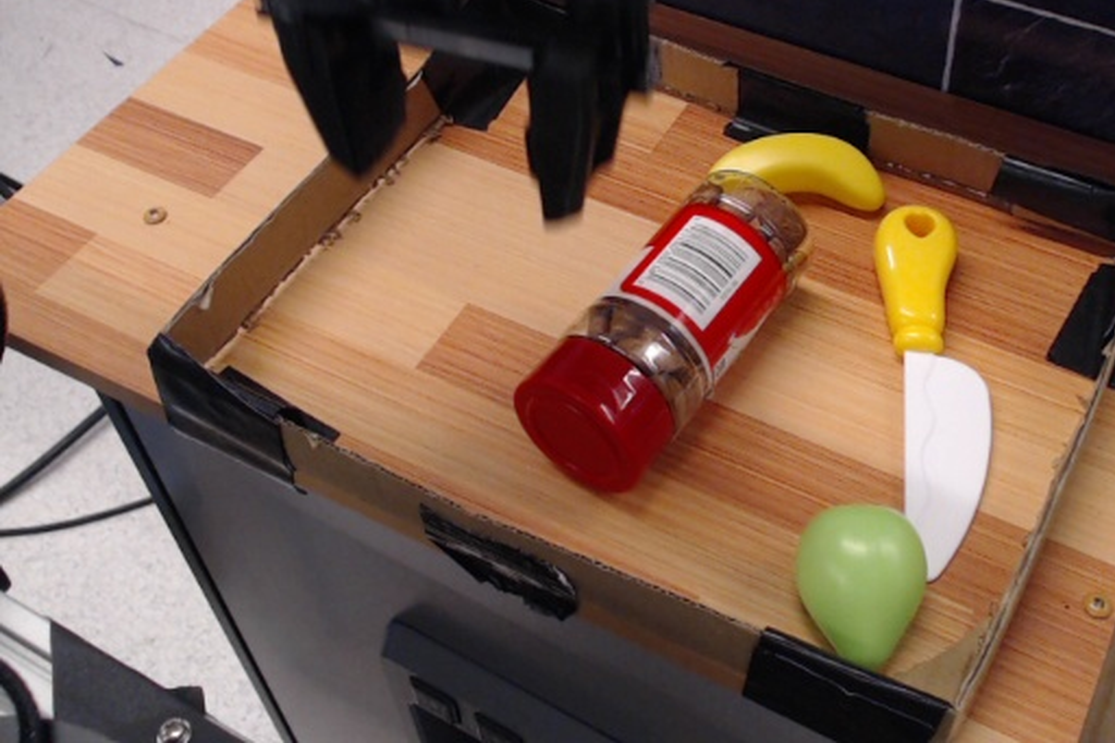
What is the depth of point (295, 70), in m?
0.32
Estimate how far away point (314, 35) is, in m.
0.30
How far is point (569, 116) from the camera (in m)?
0.29
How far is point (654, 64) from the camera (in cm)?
29.6
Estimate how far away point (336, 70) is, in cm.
31.2
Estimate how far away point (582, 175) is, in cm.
30.9
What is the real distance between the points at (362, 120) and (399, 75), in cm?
1.9
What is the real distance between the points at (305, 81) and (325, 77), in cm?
0.7
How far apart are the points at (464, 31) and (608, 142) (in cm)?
4.8
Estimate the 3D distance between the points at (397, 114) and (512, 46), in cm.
6.0
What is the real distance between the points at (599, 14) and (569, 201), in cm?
4.9
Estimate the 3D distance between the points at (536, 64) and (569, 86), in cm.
0.9
